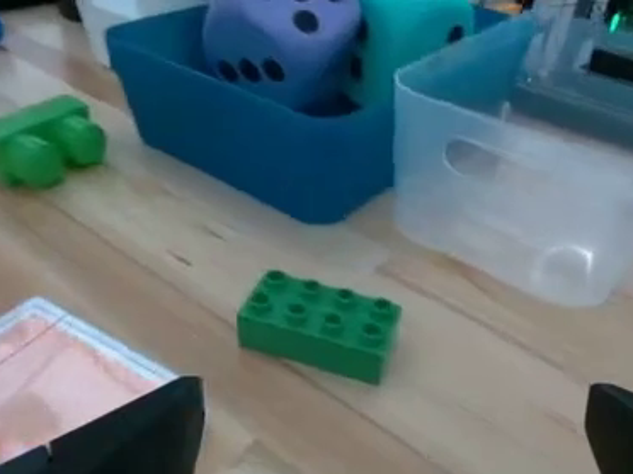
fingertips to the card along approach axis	0.082 meters.
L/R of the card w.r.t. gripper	Left.
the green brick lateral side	Left.
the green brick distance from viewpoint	0.233 meters.
